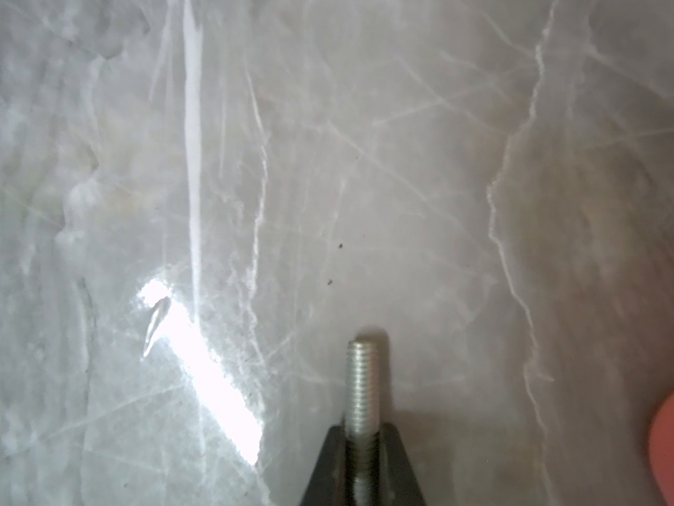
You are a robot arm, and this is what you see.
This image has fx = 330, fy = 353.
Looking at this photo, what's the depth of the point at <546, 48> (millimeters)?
About 97 mm.
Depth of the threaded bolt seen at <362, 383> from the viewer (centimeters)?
About 9.4 cm.
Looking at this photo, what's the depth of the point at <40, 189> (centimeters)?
About 10.4 cm.
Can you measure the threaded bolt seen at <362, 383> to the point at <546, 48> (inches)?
About 4.3 in.
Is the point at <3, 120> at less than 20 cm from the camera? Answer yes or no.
Yes.
